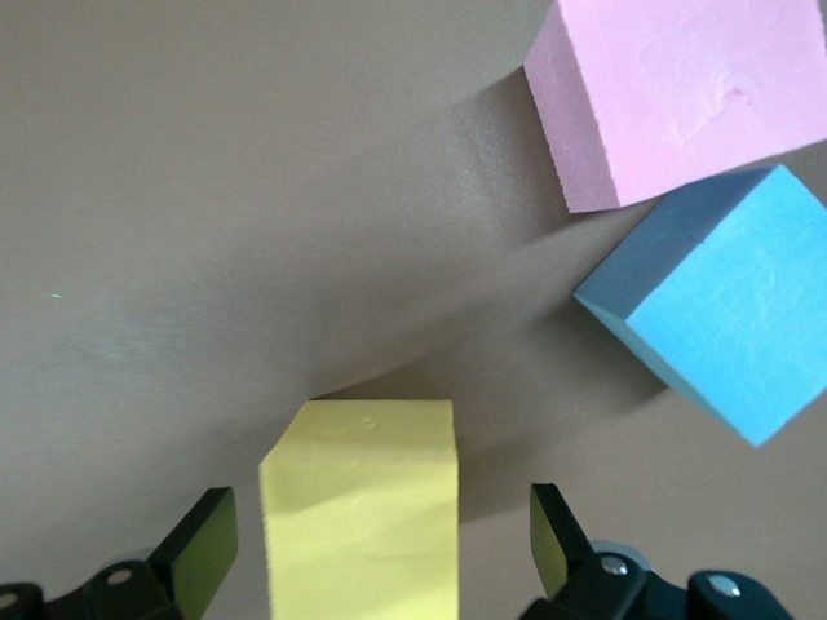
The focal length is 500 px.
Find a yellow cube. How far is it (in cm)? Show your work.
Location: (359, 474)
Edges: (264, 510), (456, 510)
Size in the image = 456 - 264 = 192 px
Physical size: about 6.0 cm
Depth = focal length * physical size / size in the image = 500 * 6.0 / 192 = 15.6 cm
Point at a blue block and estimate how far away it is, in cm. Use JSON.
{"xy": [713, 289], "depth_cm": 14.5}
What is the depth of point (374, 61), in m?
0.190
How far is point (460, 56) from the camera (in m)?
0.188
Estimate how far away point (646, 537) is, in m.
0.218
